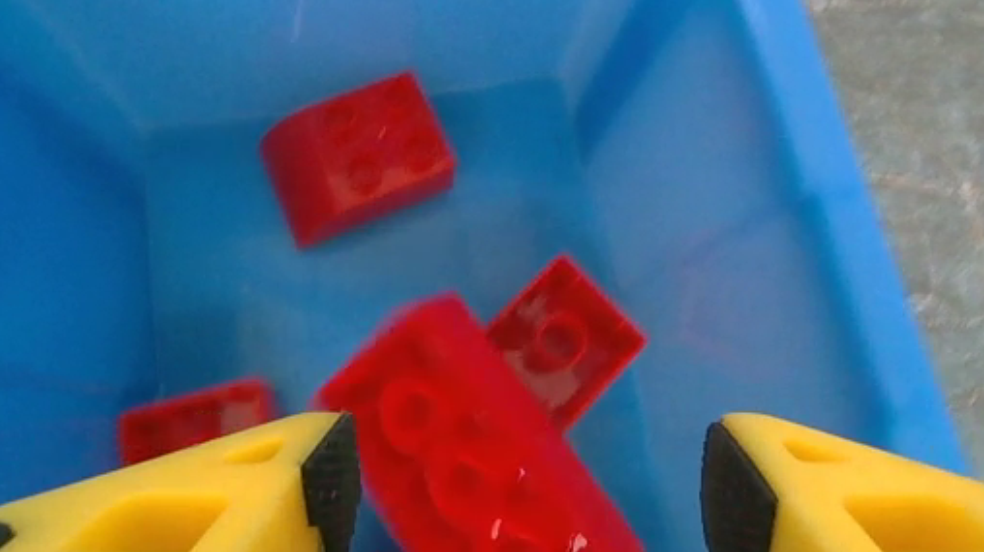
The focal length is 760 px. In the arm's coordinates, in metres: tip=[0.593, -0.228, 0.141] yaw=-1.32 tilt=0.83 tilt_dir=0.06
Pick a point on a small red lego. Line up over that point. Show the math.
Small red lego: at (361, 155)
Spot straight below the gripper: (482, 453)
Gap right in the picture ≈ -0.027 m
Gap up in the picture ≈ 0.075 m
Picture right, in the arm's axes = (cos(yaw), sin(yaw)) = (cos(-1.32), sin(-1.32)) = (0.248, -0.969)
Picture up, in the arm's axes = (-sin(yaw), cos(yaw)) = (0.969, 0.248)
Move = gap right · picture right + gap up · picture up = -0.027 · (0.248, -0.969) + 0.075 · (0.969, 0.248) = (0.066, 0.045) m
Goal = tip + move = (0.593, -0.228) + (0.066, 0.045) = (0.659, -0.183) m
Length of the move = √(0.066² + 0.045²) = 0.080 m
Lined up before moving (within 0.02 m)? 0.080 ≥ 0.02, so no
